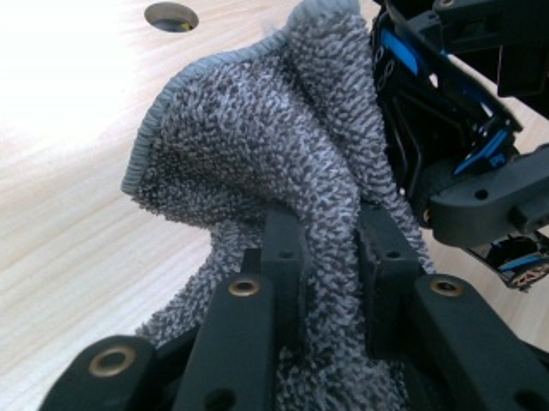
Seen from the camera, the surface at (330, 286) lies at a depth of 7.8 cm.
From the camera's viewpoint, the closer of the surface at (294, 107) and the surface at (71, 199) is the surface at (294, 107).
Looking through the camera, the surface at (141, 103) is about 29.0 cm away.
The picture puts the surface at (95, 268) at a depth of 21.6 cm.
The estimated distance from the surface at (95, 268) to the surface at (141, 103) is 13.6 cm.
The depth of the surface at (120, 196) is 24.4 cm.
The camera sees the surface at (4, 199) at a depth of 22.7 cm.
